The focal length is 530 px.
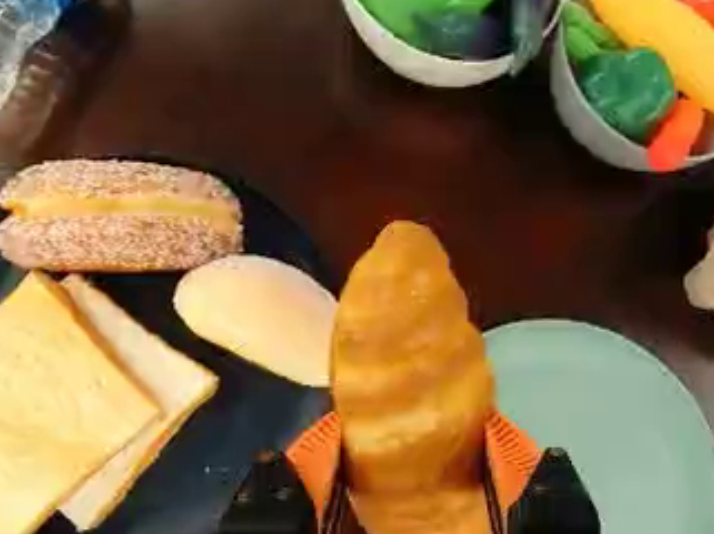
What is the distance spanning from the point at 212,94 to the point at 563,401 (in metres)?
0.34

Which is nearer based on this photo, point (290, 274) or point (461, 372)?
point (461, 372)

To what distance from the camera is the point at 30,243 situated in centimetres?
32.0

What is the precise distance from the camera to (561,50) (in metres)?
0.37

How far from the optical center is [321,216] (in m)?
0.39

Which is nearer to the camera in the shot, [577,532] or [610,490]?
[577,532]

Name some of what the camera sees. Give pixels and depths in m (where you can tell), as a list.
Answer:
- croissant [410,350]: 0.166 m
- black plate [256,446]
- sliced bread [12,417]: 0.304 m
- pale green plate [643,468]: 0.354 m

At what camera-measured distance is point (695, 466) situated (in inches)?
13.86

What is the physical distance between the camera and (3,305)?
1.054 feet

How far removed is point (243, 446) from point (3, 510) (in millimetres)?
129

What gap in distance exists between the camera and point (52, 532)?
316 mm

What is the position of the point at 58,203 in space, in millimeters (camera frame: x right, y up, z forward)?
(-164, 34, 318)

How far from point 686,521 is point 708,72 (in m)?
0.33

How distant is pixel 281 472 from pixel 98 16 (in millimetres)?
396

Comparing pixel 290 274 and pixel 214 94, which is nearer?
pixel 290 274

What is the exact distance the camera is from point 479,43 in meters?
0.35

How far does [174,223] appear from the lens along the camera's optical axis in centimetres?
32.5

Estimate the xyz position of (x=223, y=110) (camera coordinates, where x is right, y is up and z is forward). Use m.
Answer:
(-0.094, 0.111, 0.409)
